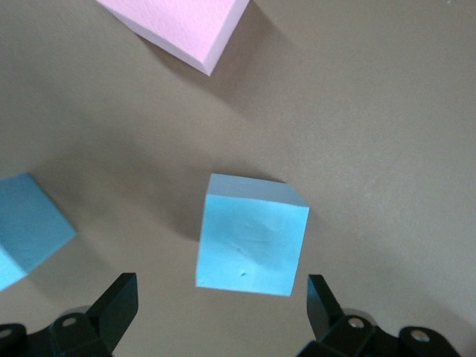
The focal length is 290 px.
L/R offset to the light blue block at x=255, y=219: 0.7 inches right
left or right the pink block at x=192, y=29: left
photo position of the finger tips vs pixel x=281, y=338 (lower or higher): higher
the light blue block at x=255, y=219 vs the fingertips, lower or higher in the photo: higher
